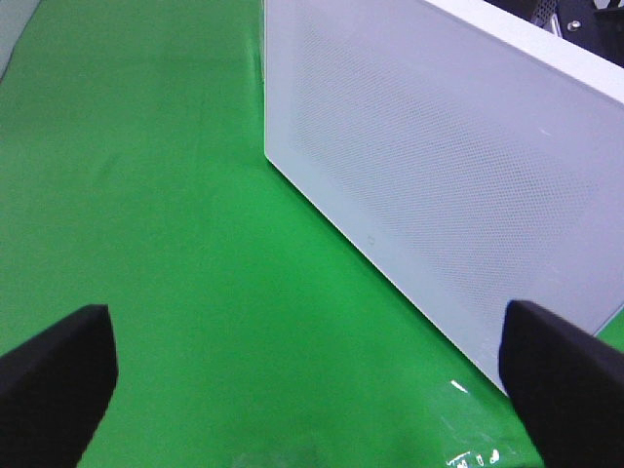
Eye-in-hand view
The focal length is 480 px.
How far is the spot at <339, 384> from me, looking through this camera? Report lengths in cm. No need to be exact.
approx. 39 cm
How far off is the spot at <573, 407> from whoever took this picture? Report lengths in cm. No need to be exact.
approx. 9 cm
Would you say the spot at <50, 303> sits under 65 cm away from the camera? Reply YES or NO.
YES
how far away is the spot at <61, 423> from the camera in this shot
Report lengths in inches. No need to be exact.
approx. 4 in
